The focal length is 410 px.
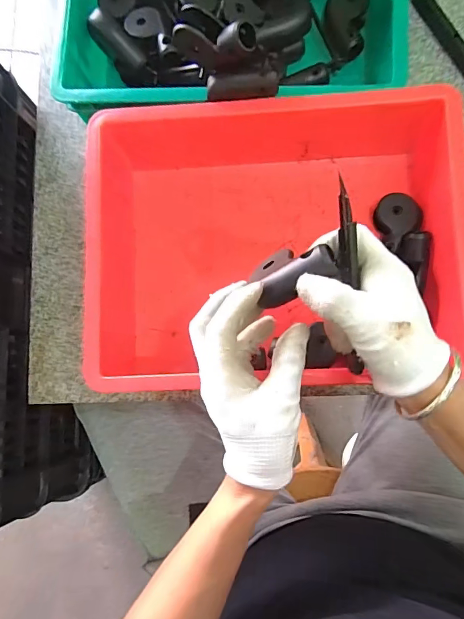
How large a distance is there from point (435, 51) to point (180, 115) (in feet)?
0.993

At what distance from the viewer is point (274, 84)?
14.91 inches

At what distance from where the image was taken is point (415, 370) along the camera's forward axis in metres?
0.250

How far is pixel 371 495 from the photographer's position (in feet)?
1.482

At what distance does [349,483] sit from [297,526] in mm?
109

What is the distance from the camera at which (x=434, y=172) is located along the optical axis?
15.84 inches

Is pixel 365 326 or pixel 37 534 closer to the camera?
pixel 365 326

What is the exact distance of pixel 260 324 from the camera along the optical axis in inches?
13.34

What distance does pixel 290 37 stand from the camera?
17.96 inches

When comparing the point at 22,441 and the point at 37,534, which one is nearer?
the point at 22,441

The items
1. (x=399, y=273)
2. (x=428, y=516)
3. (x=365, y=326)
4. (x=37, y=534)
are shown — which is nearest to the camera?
(x=365, y=326)

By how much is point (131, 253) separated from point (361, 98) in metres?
0.271

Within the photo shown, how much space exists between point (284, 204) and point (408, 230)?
136 millimetres

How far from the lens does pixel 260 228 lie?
0.462 meters

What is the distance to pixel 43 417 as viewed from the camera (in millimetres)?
500

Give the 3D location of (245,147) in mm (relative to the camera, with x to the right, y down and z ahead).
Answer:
(16, -165, 442)

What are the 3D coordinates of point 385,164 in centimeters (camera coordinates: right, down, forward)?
(16.8, -15.6, 45.5)

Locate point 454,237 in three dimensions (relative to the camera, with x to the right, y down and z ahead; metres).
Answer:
(0.196, -0.062, 0.358)

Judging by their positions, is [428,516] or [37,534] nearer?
[428,516]

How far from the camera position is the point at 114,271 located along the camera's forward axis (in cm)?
40.5

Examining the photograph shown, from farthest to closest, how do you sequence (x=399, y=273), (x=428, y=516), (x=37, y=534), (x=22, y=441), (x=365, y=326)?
(x=37, y=534), (x=22, y=441), (x=428, y=516), (x=399, y=273), (x=365, y=326)

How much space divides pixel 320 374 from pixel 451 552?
0.294 metres

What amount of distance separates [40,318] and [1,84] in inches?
10.10
